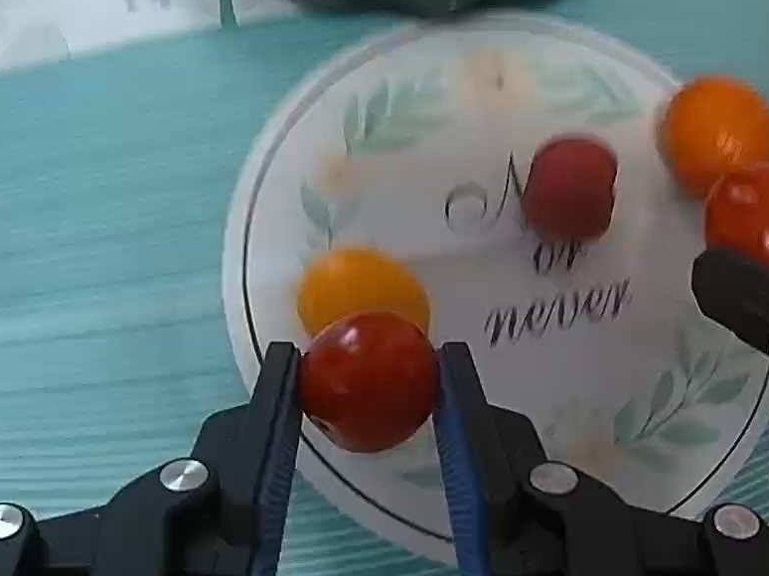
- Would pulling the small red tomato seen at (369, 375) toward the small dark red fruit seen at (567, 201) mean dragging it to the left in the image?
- no
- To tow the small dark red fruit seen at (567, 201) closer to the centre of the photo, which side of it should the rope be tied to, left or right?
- left
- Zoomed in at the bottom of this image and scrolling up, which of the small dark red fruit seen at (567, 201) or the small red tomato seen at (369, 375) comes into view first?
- the small red tomato
